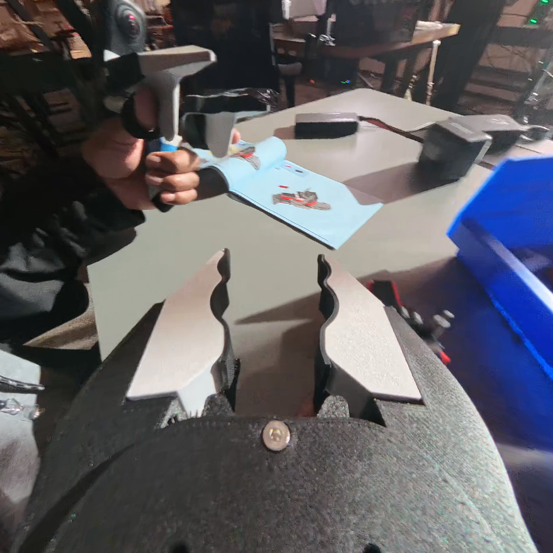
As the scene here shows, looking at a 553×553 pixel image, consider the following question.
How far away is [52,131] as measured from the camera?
252.6 centimetres

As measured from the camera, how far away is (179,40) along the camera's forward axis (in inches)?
42.37

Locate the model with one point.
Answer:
[419,317]

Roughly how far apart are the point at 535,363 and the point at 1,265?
506 millimetres

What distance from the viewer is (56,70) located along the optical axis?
115.4 centimetres

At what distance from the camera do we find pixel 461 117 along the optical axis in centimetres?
43.3

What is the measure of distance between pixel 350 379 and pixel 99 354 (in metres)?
0.268

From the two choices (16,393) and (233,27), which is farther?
(233,27)

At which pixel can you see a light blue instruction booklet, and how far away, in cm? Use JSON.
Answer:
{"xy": [299, 197], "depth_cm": 34.8}

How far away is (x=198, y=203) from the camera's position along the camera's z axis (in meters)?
0.354

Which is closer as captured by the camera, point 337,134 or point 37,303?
point 37,303

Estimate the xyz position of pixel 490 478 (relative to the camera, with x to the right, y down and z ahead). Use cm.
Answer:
(4.5, 4.2, 4.9)

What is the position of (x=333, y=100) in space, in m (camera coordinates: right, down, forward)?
(0.148, -0.463, 0.608)

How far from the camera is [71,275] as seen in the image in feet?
0.935

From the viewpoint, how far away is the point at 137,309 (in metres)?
0.241

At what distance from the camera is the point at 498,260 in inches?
7.67

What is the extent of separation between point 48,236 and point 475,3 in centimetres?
272.7

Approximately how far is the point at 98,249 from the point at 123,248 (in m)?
0.031

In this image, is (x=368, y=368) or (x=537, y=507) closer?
(x=368, y=368)
